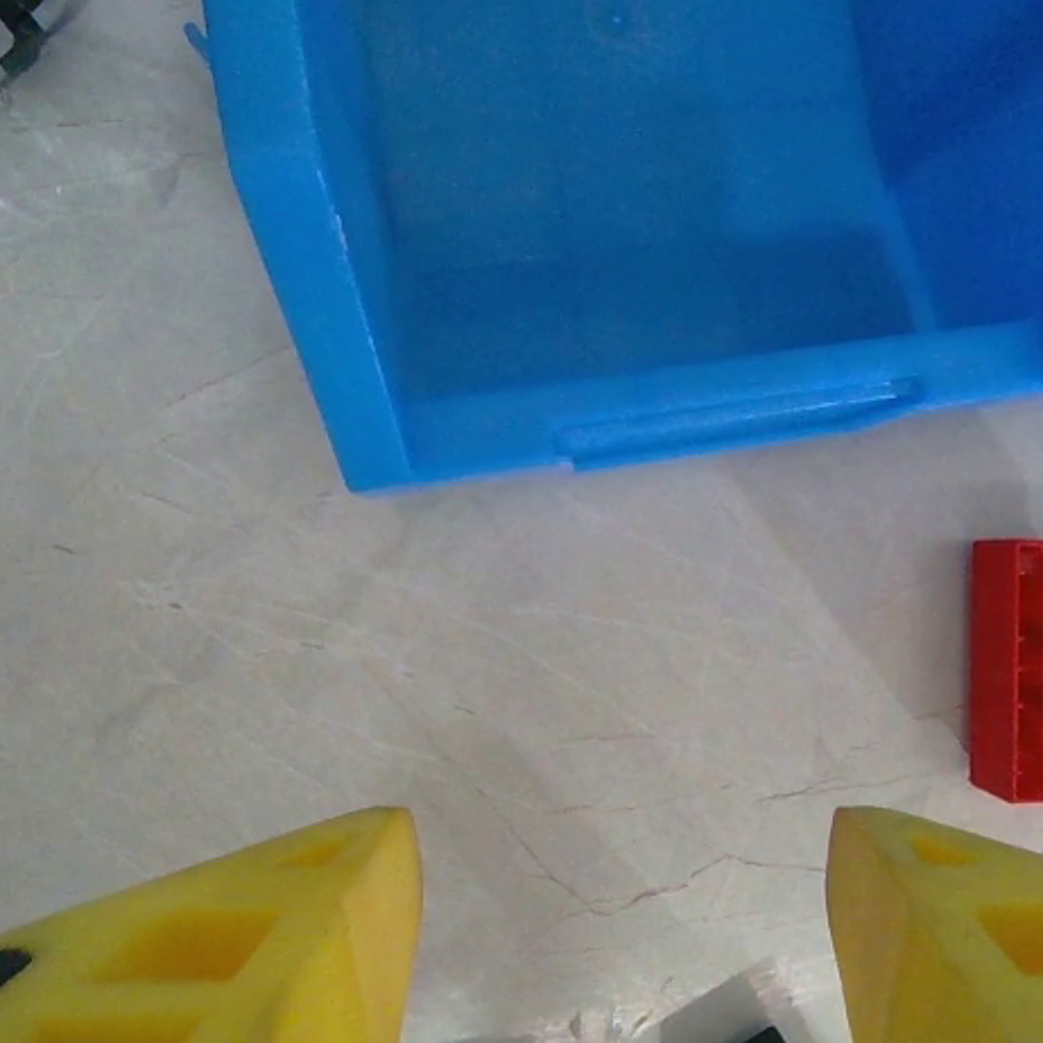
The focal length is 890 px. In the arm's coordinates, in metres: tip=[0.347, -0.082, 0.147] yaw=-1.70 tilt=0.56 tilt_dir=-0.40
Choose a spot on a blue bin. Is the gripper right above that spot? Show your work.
Blue bin: at (575, 218)
Where the gripper would land: (534, 706)
Error right in the picture: about 0.011 m
Error up in the picture: about 0.120 m
Picture right, in the arm's axes = (cos(yaw), sin(yaw)) = (cos(-1.70), sin(-1.70)) = (-0.129, -0.992)
Picture up, in the arm's axes = (-sin(yaw), cos(yaw)) = (0.992, -0.129)
Move = error right * picture right + error up * picture up = 0.011 * (-0.129, -0.992) + 0.120 * (0.992, -0.129) = (0.118, -0.026) m
Target = tip + move = (0.347, -0.082) + (0.118, -0.026) = (0.465, -0.108) m
Distance to move = sqrt(0.118^2 + (-0.026)^2) = 0.121 m
Lined up (within 0.02 m)? 0.121 >= 0.02, so no
